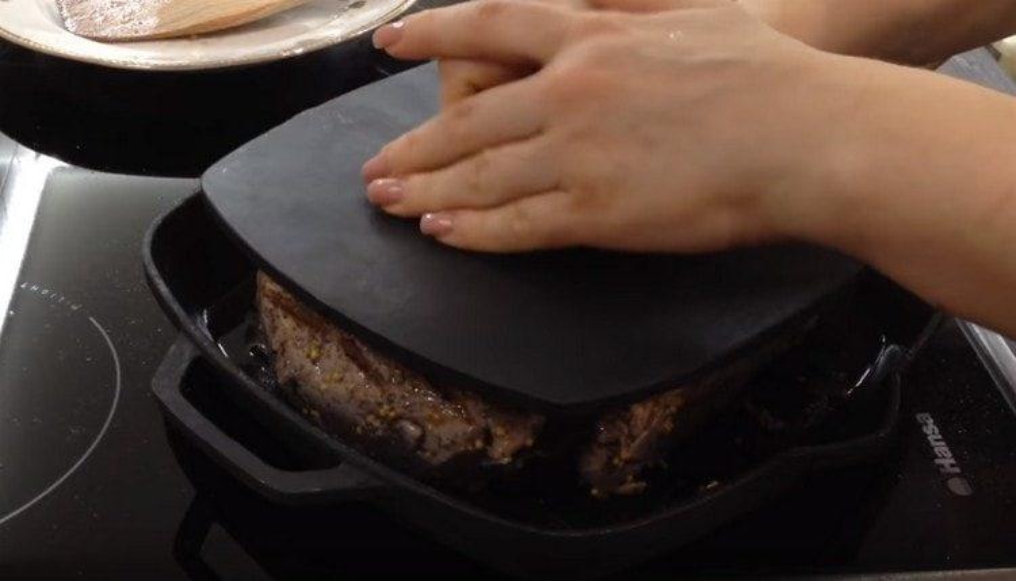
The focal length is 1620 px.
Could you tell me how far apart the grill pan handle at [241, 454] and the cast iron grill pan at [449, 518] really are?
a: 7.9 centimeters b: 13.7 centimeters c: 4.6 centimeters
a: 7.9 centimeters
